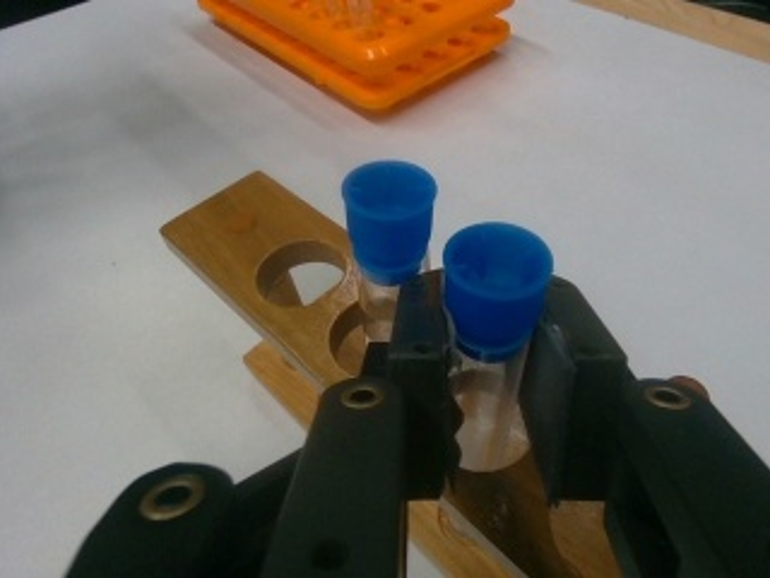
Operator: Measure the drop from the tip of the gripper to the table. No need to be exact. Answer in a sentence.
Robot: To bring its tips level with the table, the hand must descend 9 centimetres.
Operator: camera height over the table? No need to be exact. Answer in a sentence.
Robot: The lens's height over the table is 19 centimetres.
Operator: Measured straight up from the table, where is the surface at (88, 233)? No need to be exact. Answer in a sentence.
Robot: Relative to the table, the height of the surface at (88, 233) is 0 centimetres.
